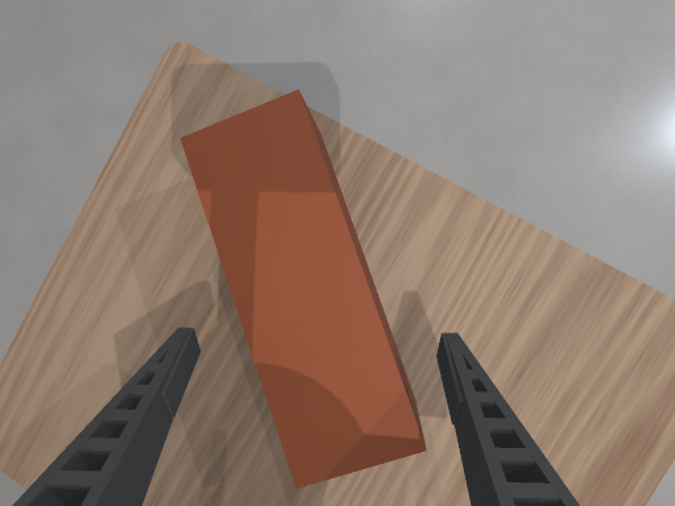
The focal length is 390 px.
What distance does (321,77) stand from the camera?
7.78 inches

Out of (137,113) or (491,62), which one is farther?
(137,113)

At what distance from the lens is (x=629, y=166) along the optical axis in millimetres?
179

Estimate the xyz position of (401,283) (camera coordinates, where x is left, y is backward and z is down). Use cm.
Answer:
(-3.1, -19.0, 1.5)

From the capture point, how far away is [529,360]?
182mm

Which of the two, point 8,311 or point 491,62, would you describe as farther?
point 8,311

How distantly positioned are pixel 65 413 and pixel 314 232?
0.180m

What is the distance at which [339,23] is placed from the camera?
197 mm

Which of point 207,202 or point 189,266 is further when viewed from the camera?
point 189,266

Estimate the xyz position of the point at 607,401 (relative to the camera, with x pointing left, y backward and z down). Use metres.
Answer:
(-0.123, -0.178, 0.068)

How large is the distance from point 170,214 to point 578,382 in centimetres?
21.5

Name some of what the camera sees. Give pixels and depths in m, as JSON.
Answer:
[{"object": "block", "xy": [303, 291], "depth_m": 0.144}]

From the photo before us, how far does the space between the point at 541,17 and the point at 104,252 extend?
249 millimetres

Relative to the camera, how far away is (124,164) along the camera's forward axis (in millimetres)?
209

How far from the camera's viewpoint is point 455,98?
7.45 inches

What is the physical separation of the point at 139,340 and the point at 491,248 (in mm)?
185

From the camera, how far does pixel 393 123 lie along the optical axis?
19.3 centimetres

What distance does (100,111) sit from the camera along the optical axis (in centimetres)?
21.2
